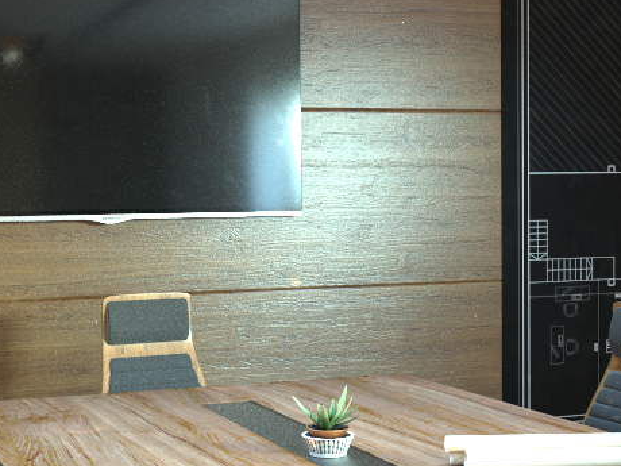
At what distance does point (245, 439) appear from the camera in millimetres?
3570

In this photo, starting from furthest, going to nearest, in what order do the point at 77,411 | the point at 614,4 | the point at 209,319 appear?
1. the point at 614,4
2. the point at 209,319
3. the point at 77,411

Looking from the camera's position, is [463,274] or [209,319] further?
[463,274]

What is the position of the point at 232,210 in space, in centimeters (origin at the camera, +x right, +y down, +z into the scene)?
(-39, -12, 605)

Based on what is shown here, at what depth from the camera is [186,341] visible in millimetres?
5104

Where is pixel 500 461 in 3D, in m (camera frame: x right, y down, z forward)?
(0.50, 0.60, 3.16)

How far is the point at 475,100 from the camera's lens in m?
6.66

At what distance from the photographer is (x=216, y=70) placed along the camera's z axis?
599cm

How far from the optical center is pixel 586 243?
23.2ft

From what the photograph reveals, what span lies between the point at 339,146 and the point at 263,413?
258 centimetres

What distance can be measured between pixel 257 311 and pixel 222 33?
4.69 ft

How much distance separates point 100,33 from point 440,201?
6.80 ft

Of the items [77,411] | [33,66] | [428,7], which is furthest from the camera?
[428,7]

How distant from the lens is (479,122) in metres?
6.67

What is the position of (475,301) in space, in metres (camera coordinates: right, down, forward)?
(0.91, 0.38, 6.69)

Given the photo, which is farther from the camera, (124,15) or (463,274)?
(463,274)

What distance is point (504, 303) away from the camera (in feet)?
22.6

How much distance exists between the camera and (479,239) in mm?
6689

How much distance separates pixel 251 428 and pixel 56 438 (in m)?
0.61

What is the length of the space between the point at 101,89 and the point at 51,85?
0.24 m

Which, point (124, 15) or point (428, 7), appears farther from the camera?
point (428, 7)

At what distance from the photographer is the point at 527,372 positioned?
6947 millimetres

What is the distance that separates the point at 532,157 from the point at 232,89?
190 centimetres
